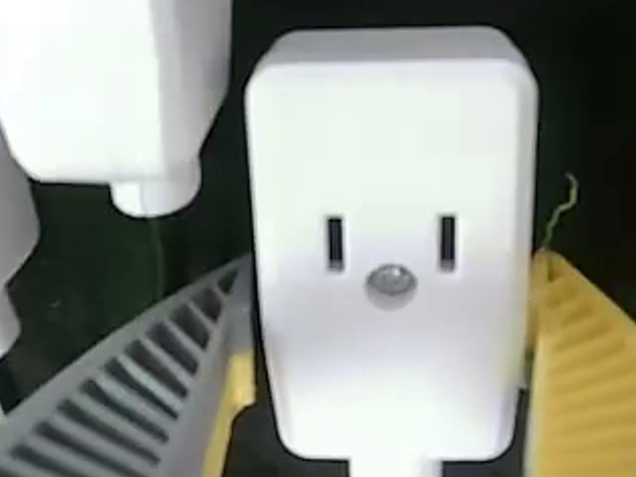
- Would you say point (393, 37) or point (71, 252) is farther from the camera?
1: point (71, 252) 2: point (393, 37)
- 1: point (71, 252)
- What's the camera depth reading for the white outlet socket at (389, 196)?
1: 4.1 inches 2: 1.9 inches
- 1: 4.1 inches
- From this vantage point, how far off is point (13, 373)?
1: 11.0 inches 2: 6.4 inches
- 2: 6.4 inches
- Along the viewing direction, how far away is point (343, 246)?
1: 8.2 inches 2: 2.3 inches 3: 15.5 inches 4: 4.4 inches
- 4: 4.4 inches
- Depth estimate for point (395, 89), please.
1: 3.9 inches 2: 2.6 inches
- 1: 3.9 inches
